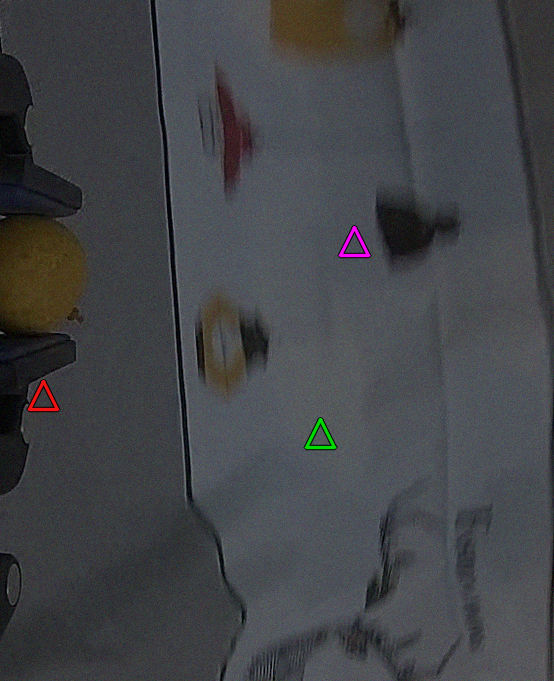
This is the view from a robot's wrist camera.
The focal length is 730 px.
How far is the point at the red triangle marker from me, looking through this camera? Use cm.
It's roughly 32.8 centimetres from the lens.

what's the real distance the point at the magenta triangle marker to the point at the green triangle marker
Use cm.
Estimated: 14.3 centimetres.

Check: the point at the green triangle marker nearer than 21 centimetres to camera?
No

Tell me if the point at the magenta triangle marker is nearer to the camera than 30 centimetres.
No

